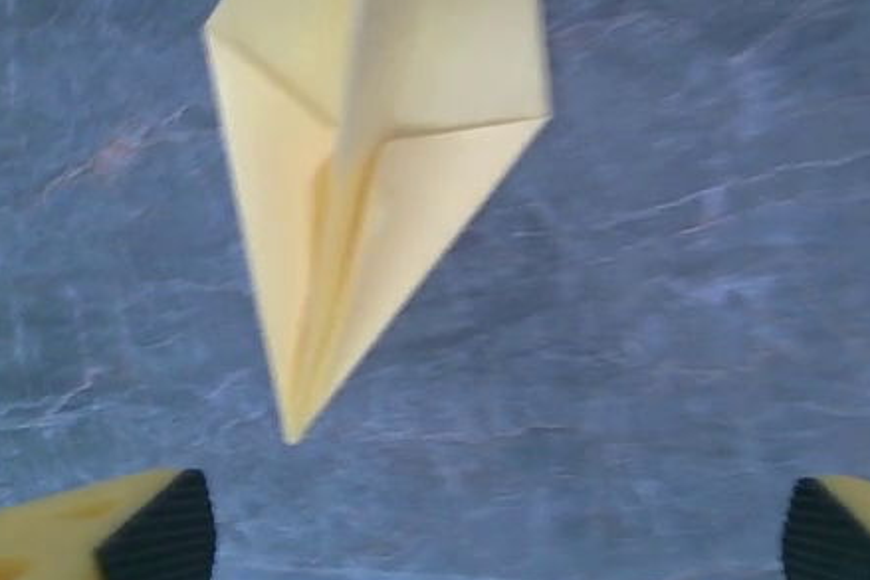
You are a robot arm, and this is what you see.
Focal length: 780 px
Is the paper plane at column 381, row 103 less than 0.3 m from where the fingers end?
Yes.
